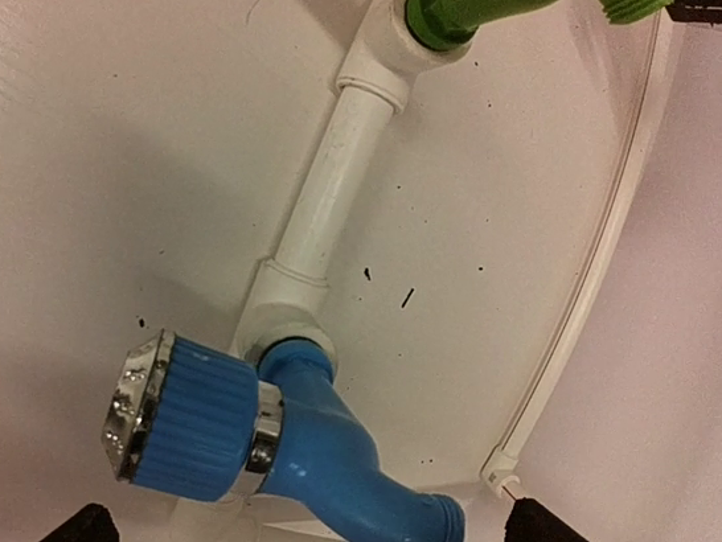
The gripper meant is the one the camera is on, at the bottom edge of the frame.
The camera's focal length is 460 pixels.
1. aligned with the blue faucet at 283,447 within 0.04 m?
Yep.
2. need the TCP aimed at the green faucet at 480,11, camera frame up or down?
Up.
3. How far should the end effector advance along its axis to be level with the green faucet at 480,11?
0.088 m.
